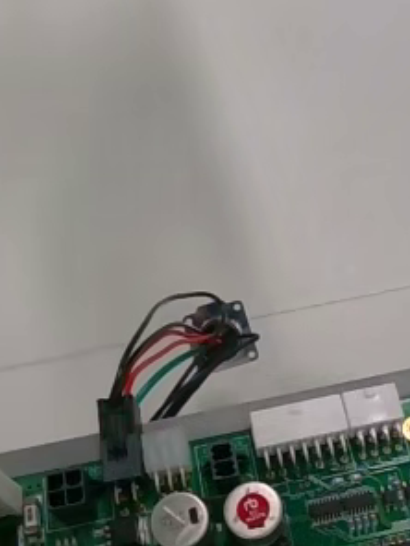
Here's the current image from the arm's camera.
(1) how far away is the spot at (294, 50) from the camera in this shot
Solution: 0.580 m.
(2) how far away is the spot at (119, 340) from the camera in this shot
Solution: 0.442 m.
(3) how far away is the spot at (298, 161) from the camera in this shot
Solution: 0.510 m.
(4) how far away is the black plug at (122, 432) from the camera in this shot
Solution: 0.234 m.
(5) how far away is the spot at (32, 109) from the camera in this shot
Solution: 0.577 m.
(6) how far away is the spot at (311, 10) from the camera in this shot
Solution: 0.608 m.
